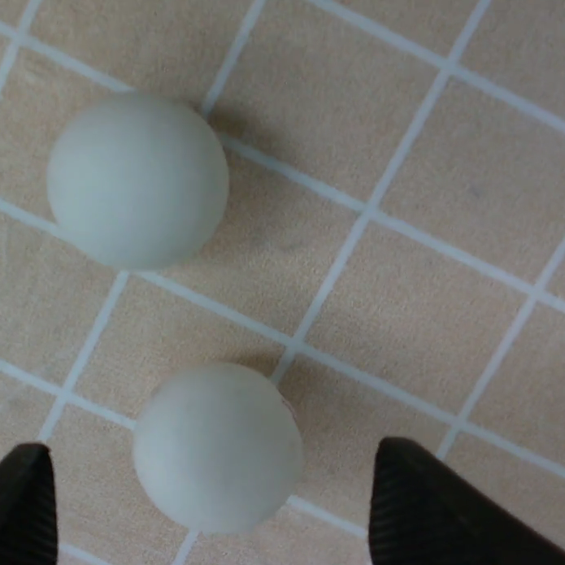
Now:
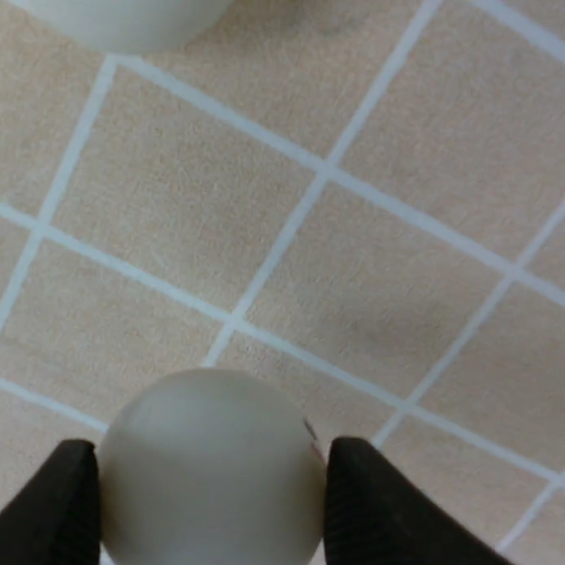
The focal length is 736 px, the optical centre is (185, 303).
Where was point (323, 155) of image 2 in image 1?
[290, 334]
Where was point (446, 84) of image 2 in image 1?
[378, 282]
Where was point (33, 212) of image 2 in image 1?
[59, 382]
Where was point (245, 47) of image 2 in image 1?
[225, 258]
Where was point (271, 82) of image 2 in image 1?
[246, 282]
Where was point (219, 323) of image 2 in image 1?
hidden
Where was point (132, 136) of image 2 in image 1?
[140, 324]
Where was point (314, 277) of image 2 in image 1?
hidden
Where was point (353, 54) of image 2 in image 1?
[306, 262]
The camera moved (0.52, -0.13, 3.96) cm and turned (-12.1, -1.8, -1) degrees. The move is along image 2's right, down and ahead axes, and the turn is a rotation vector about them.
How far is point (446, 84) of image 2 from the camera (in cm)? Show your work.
In image 1: (378, 282)
Lens distortion: small
Without the rotation = (378, 282) rotated by (12.1, 1.8, 1) degrees = (411, 126)
Parallax in y = 126 - 84 = 42 px
Pixels from centre = 126 - 303 = -177 px
Depth = (focal length * move down - pixels from centre * move ahead) / parallax = (736 * (-0.13) - (-177) * 3.96) / 42 = (-95.68 - (-700.92)) / 42 = 605.24 / 42 = 14.4 cm
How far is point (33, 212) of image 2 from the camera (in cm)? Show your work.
In image 1: (59, 382)
Lens distortion: small
Without the rotation = (59, 382) rotated by (12.1, 1.8, 1) degrees = (83, 224)
Parallax in x = 83 - 33 = 50 px
Pixels from centre = 83 - 185 = -102 px
Depth = (focal length * move right - pixels from centre * move ahead) / parallax = (736 * 0.52 - (-102) * 3.96) / 50 = (382.72 - (-403.92)) / 50 = 786.64 / 50 = 15.7 cm
